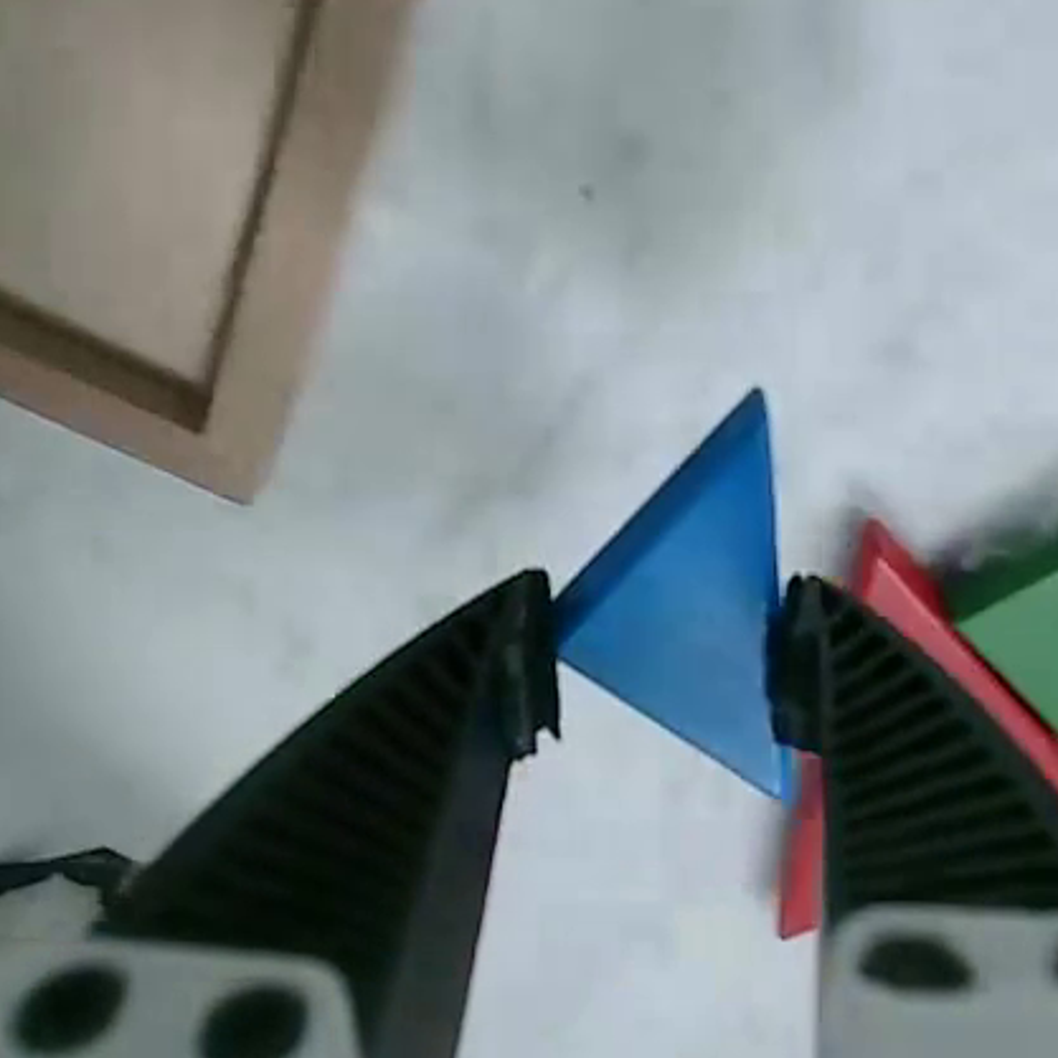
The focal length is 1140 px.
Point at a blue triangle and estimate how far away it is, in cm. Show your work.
Pixel: (666, 617)
Edge pixels: (555, 605), (778, 593)
Span in the image = √((778 − 555)² + (605 − 593)²) = 223 px
Real span ≈ 2.6 cm
Distance = focal length × real span ÷ span in the image = 1140 × 2.6 ÷ 223 = 13.3 cm
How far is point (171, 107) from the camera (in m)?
0.146
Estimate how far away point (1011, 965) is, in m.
0.075
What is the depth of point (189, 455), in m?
0.168
